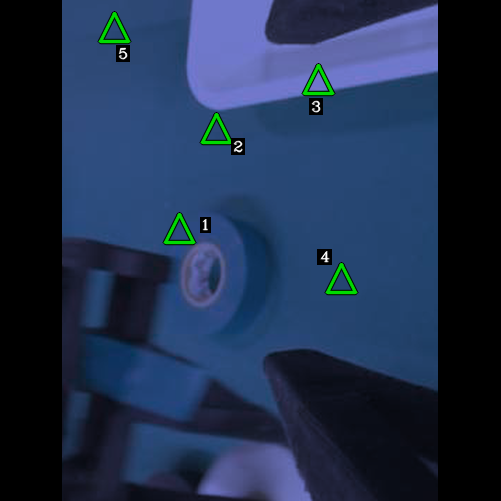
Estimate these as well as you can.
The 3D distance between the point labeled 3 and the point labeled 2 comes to 4.6 inches.
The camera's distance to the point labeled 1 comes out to 21.8 inches.
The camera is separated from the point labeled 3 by 17.2 inches.
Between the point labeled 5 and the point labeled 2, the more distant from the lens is the point labeled 5.
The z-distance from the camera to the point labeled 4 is 17.9 inches.
